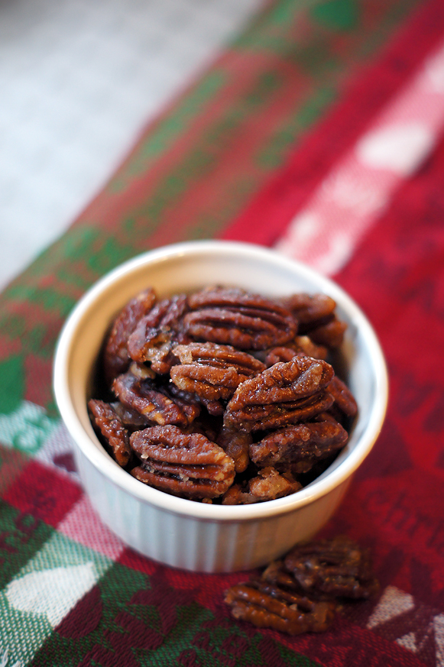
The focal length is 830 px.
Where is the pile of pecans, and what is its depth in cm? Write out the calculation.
Location: (223, 393)
Edge pixels: (90, 400), (349, 393)
Size in the image = sqrt((349 - 90)^2 + (400 - 393)^2) = 259 px
True size: about 6.8 cm
Depth = focal length * true size / size in the image = 830 * 6.8 / 259 = 21.8 cm
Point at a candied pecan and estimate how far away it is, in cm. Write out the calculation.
Location: (238, 319)
Edge pixels: (187, 312), (296, 328)
Size in the image = sqrt((296 - 187)^2 + (328 - 312)^2) = 110 px
True size: about 3.1 cm
Depth = focal length * true size / size in the image = 830 * 3.1 / 110 = 23.4 cm
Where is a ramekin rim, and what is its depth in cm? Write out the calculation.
Location: (186, 503)
Edge pixels: (55, 364), (380, 425)
Size in the image = sqrt((380 - 55)^2 + (425 - 364)^2) = 331 px
True size: about 8.6 cm
Depth = focal length * true size / size in the image = 830 * 8.6 / 331 = 21.6 cm
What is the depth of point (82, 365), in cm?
23.7
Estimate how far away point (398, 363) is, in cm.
29.0
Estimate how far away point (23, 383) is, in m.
0.27
